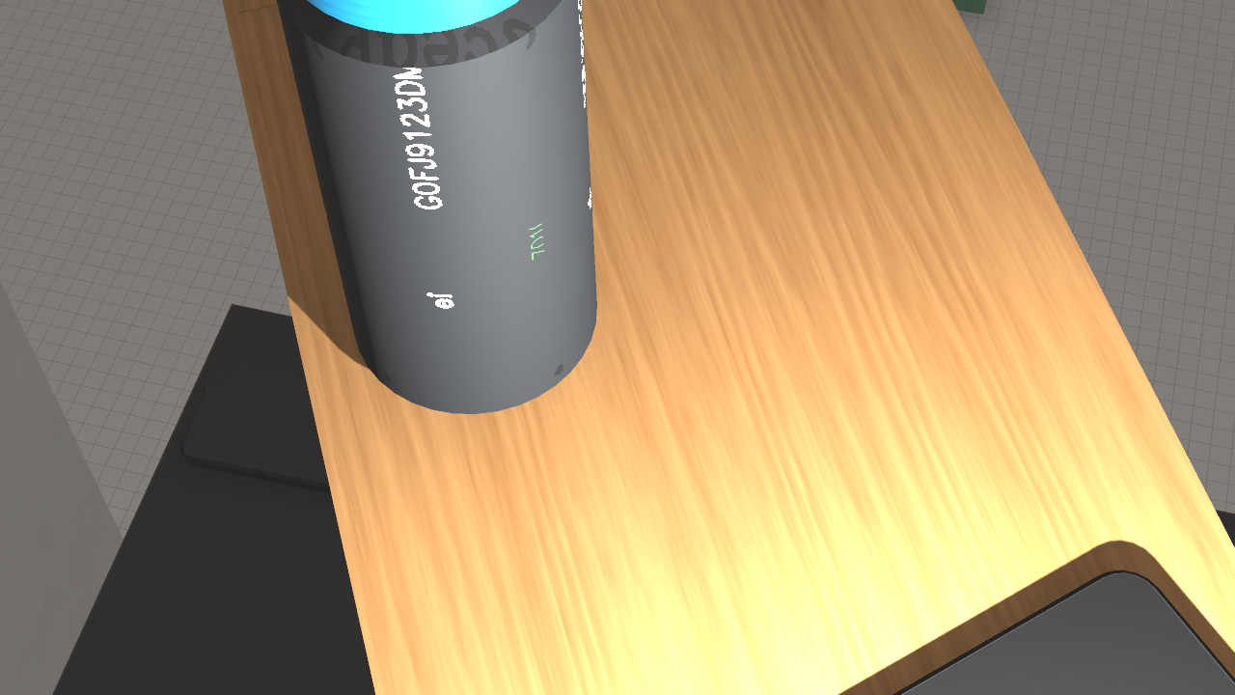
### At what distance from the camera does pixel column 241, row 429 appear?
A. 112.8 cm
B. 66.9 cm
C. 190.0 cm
A

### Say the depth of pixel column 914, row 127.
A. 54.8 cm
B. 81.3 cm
A

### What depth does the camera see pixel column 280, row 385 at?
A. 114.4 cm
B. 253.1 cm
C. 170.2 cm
A

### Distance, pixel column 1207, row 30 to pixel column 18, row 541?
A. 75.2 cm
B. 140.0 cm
B

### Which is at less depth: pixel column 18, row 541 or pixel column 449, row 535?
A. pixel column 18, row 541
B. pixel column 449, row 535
B

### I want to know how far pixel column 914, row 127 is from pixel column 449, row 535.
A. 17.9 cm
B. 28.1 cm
A

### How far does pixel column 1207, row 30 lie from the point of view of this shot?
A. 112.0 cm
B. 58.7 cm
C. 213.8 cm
C

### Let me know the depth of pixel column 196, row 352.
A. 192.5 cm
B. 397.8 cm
A

